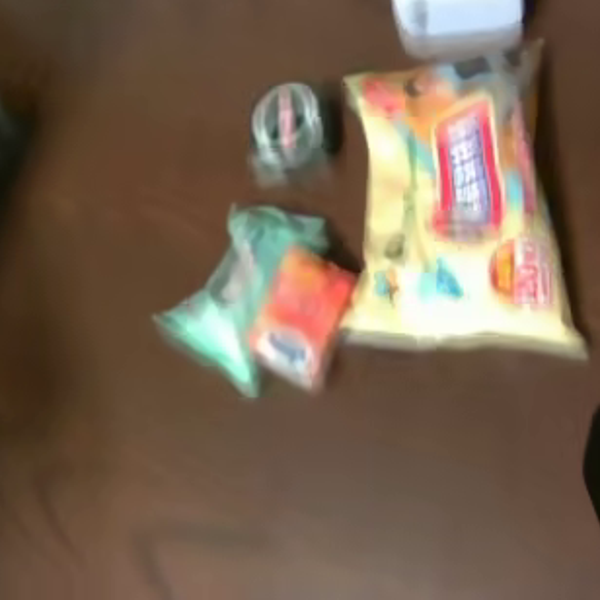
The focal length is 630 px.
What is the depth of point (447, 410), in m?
0.378
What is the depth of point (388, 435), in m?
0.388
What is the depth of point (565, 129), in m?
0.410
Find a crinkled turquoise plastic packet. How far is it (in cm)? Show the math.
Position in the image: (207, 324)
Edge pixels: (203, 360), (304, 217)
Span in pixels = √((304 − 203)² + (360 − 217)²) = 175 px
Physical span ≈ 12.4 cm
Depth = focal length × physical span / span in pixels = 630 × 12.4 / 175 = 44.6 cm
